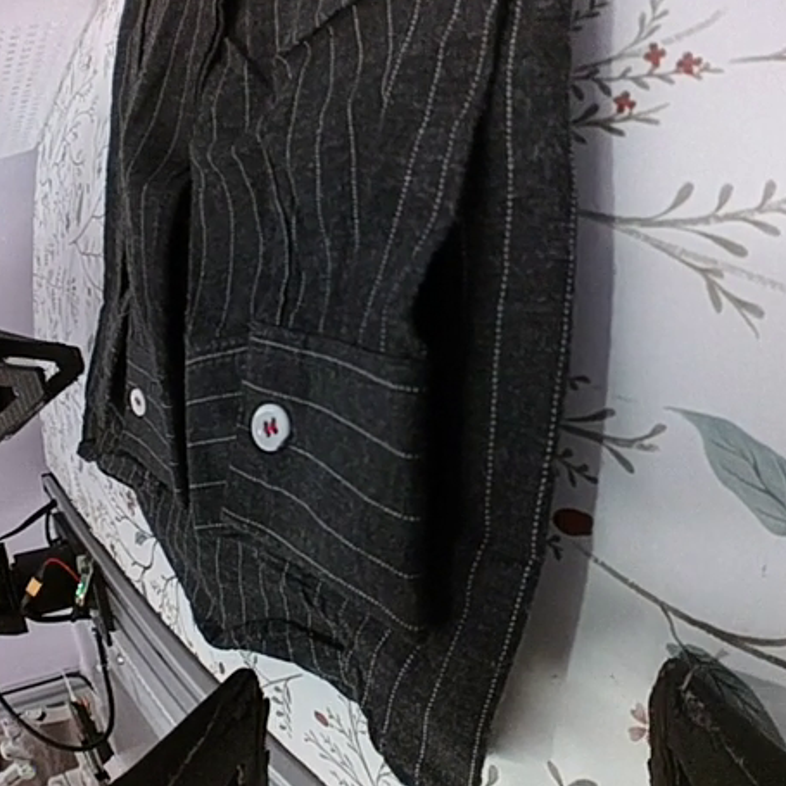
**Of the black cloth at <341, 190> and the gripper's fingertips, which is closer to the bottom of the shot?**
the gripper's fingertips

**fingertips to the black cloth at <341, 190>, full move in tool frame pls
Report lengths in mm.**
24 millimetres left, 76 millimetres up, 65 millimetres forward

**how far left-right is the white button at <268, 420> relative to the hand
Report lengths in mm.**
45 millimetres left

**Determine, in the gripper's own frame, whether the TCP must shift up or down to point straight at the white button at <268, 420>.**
up

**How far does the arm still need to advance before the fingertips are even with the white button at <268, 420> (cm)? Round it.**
6 centimetres

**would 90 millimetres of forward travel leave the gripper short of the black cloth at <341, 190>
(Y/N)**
N

